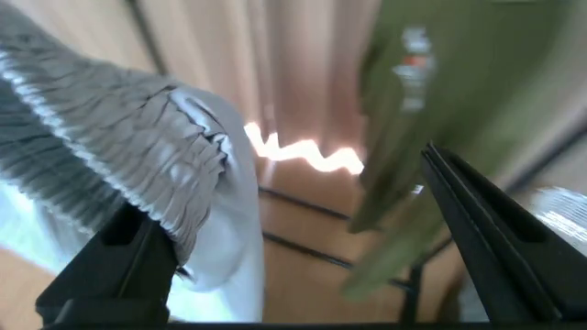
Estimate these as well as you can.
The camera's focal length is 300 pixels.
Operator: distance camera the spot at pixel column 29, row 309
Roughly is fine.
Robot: Depth: 97 centimeters.
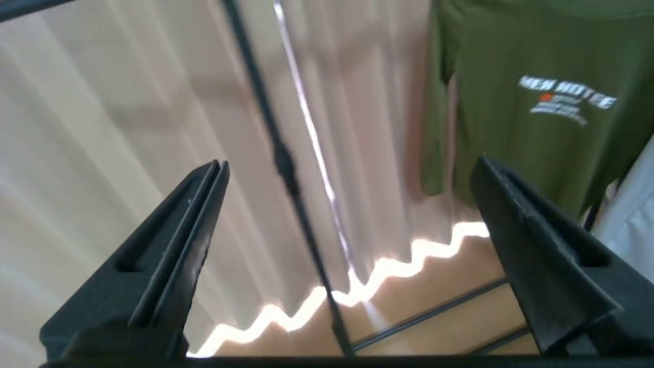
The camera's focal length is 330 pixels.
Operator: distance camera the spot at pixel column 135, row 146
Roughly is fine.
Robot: Depth: 71 centimeters.
